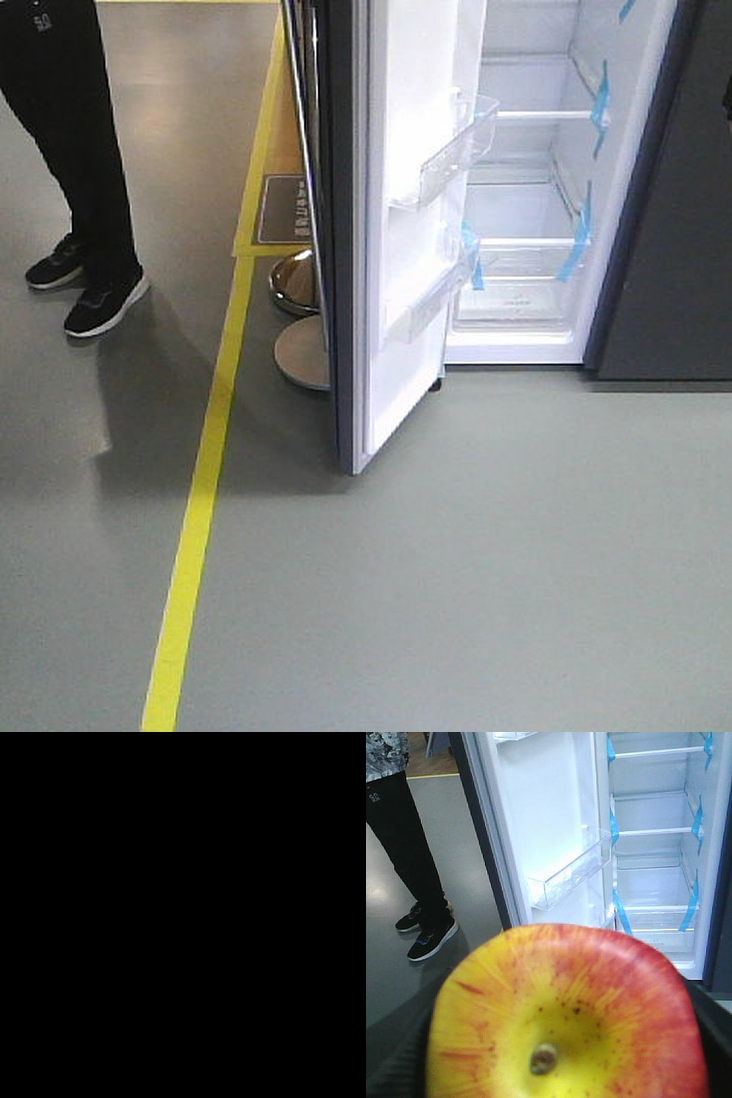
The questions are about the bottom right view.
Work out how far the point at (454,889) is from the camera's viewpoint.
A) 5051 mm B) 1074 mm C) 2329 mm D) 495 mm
C) 2329 mm
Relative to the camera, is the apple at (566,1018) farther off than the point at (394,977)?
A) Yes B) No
B) No
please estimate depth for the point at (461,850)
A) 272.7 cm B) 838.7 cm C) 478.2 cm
A) 272.7 cm
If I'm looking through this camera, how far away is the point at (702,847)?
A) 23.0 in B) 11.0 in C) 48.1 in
C) 48.1 in
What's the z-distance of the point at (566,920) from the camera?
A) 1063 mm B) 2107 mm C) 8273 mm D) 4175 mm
A) 1063 mm
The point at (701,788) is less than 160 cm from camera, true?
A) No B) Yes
B) Yes
